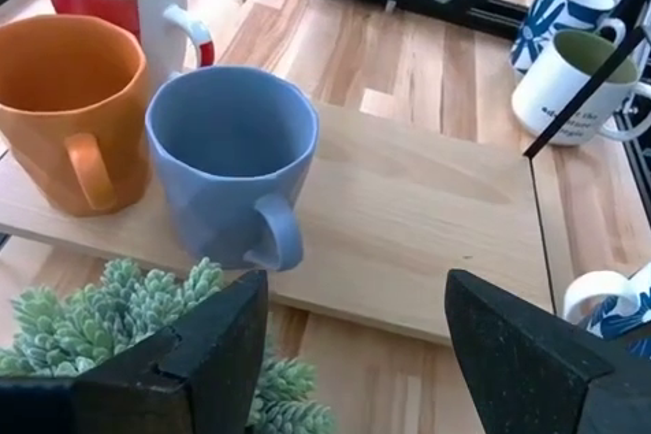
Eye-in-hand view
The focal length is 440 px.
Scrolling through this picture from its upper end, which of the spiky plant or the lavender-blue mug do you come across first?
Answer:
the lavender-blue mug
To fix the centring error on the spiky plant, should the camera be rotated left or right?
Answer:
left
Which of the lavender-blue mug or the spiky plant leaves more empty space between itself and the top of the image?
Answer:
the spiky plant
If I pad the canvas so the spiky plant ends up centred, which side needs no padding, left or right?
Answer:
right
